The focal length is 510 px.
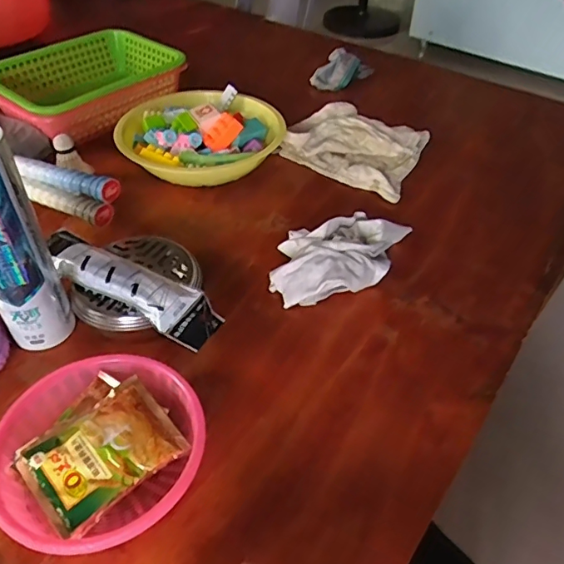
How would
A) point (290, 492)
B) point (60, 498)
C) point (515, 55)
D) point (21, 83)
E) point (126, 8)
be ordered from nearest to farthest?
point (60, 498), point (290, 492), point (21, 83), point (126, 8), point (515, 55)

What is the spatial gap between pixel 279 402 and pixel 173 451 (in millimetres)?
123

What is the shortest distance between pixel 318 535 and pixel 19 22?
1.219 meters

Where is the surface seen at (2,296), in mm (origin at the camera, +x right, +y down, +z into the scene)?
(-272, 14, 492)

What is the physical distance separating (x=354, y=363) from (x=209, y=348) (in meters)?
0.161

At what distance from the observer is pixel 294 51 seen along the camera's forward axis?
1020 millimetres

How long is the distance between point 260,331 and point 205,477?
0.182 meters

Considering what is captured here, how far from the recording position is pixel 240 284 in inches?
25.08

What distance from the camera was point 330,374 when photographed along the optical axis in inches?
20.97

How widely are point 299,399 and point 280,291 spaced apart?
0.142 metres

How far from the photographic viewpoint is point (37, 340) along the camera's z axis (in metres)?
0.530

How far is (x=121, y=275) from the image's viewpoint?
0.542 meters

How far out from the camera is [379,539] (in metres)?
0.416

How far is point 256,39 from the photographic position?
3.640 feet

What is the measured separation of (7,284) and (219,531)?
0.983 feet

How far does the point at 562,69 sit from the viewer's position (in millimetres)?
1995

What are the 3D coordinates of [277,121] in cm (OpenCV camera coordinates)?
(-0.7, -25.3, 80.1)

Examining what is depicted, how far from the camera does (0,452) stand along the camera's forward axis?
1.369 ft

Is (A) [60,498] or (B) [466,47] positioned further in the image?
(B) [466,47]

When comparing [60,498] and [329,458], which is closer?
[60,498]

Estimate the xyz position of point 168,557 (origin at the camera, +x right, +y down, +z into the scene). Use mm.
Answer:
(-90, 219, 402)

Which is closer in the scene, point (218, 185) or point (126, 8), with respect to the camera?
point (218, 185)

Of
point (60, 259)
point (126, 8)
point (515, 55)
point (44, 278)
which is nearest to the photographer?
point (44, 278)
